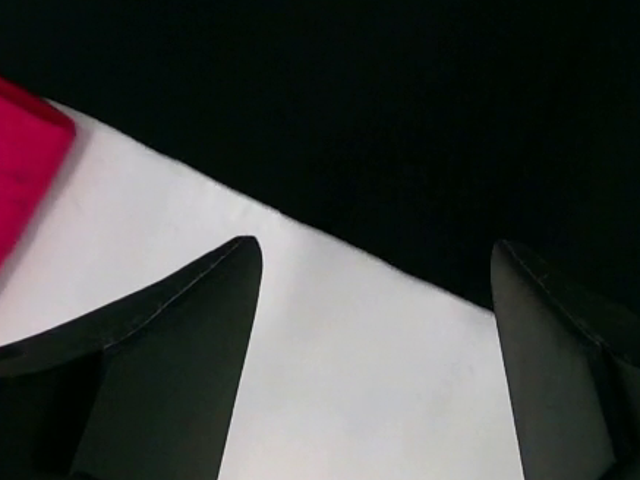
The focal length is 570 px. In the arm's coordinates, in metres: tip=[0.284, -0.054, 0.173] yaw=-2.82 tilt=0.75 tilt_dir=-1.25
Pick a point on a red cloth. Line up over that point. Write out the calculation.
Red cloth: pixel (3, 141)
Where the gripper would land: (385, 180)
Error right in the image ~ -0.184 m
Error up in the image ~ 0.021 m
Image right, in the arm's axes = (cos(yaw), sin(yaw)) = (cos(-2.82), sin(-2.82)) = (-0.949, -0.316)
Image up, in the arm's axes = (-sin(yaw), cos(yaw)) = (0.316, -0.949)
Move = error right * image right + error up * image up = -0.184 * (-0.949, -0.316) + 0.021 * (0.316, -0.949) = (0.181, 0.038) m
Goal = tip + move = (0.284, -0.054) + (0.181, 0.038) = (0.465, -0.016) m
Distance to move = sqrt(0.181**2 + 0.038**2) = 0.185 m
Lined up before moving (within 0.02 m)? 0.185 >= 0.02, so no
